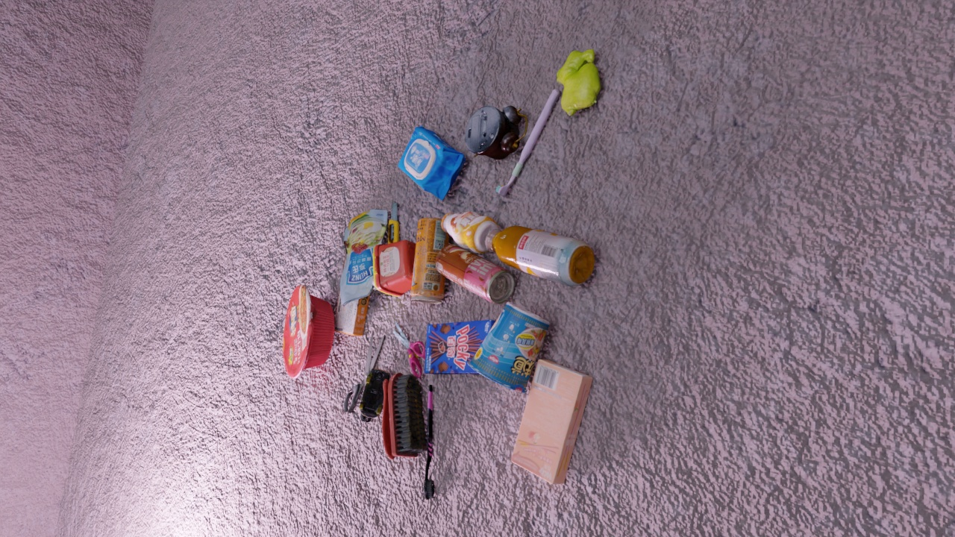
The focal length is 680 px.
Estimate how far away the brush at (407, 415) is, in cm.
118.3
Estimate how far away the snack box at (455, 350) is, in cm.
112.9
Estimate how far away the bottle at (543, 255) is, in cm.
102.1
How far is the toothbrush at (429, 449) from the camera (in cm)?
115.3
